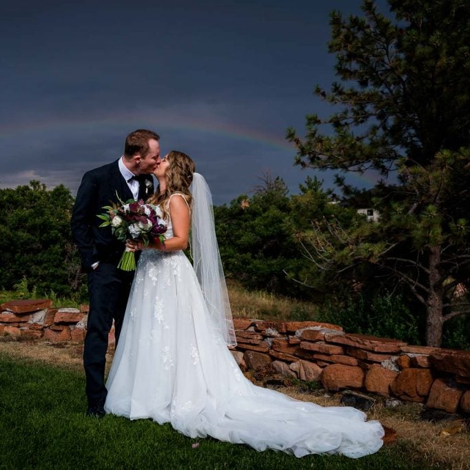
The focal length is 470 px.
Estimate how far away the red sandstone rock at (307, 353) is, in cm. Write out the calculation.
Endpoints: (295, 355), (316, 358)
True size ≈ 27.0 cm
Size in the image = √((316 − 295)² + (358 − 355)²) = 21 px
Distance from the camera = focal length × true size ÷ size in the image = 470 × 27.0 ÷ 21 = 604.3 cm
